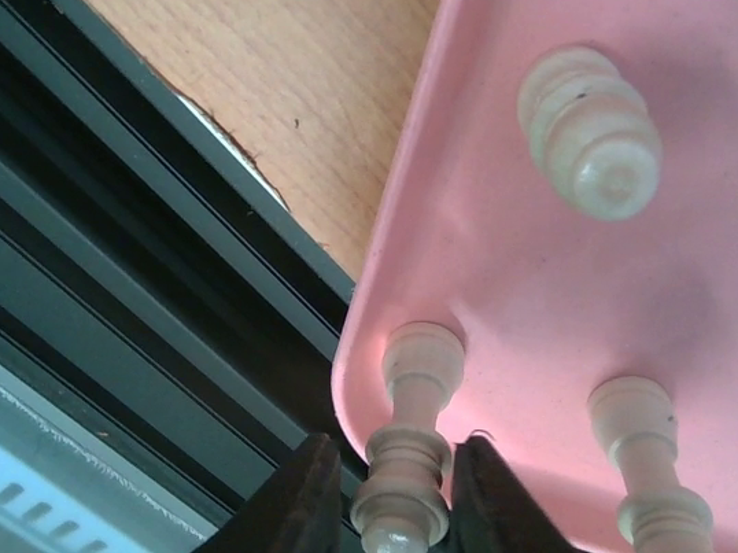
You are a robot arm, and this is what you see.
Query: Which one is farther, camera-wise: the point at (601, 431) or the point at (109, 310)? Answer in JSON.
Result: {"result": "point at (109, 310)"}
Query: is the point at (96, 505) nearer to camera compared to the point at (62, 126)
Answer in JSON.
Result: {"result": false}
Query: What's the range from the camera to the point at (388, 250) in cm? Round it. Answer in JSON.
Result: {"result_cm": 10}
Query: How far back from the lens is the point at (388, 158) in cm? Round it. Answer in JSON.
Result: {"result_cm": 10}
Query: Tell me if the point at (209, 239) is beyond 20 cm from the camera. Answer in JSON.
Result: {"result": false}
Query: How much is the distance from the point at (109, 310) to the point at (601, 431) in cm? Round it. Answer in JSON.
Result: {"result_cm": 12}
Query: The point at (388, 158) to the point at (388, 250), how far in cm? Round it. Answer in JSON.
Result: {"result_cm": 2}
